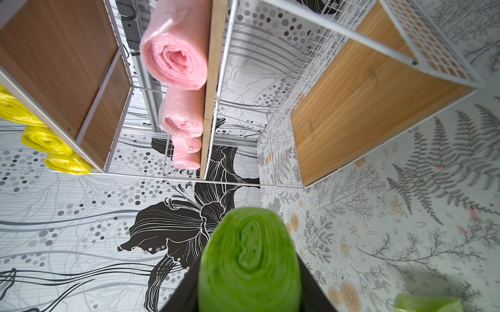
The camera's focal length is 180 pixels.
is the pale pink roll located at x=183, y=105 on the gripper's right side no
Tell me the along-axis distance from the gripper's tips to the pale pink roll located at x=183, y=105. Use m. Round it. approx. 0.14 meters
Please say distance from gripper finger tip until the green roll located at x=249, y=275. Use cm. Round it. approx. 3 centimeters
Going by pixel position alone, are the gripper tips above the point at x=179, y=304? yes
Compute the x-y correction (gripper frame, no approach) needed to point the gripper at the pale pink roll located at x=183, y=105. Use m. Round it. left by 0.07 meters, up by 0.05 meters
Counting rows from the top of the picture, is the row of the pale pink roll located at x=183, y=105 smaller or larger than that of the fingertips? smaller
